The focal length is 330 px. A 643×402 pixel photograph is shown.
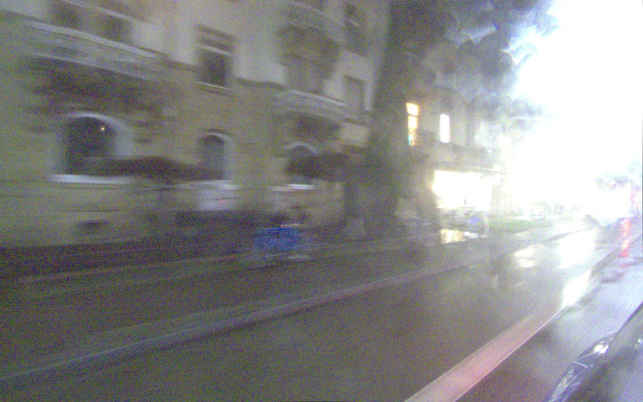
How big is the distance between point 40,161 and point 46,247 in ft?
9.00

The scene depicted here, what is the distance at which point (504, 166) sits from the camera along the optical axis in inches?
1125

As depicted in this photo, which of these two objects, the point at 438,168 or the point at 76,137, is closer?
the point at 76,137

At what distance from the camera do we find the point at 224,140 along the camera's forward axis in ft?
43.7

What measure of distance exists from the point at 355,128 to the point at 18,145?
1276cm

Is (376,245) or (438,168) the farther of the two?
(438,168)

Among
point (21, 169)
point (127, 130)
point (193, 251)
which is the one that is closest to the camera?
point (193, 251)

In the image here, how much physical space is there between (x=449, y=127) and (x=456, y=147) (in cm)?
146

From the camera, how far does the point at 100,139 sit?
14.4 m

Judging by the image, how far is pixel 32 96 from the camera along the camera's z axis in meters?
8.42

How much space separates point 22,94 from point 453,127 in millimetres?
22725

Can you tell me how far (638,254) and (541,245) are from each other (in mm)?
2533

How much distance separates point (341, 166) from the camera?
1145 cm

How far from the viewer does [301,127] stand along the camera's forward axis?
14464 millimetres

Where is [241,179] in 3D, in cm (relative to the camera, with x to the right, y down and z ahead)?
(-297, -68, 1314)

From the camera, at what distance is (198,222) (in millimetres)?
9712

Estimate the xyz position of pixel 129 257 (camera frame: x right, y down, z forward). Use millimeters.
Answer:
(-3412, 1056, 6042)

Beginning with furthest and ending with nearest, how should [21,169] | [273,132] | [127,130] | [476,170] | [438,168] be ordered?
[476,170] > [438,168] > [273,132] > [127,130] > [21,169]

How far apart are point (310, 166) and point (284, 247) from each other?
296 centimetres

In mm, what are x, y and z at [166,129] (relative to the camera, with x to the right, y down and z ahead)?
(-5107, -2222, 11295)

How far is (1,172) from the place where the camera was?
858 cm

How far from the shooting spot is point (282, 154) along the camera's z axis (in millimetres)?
13833
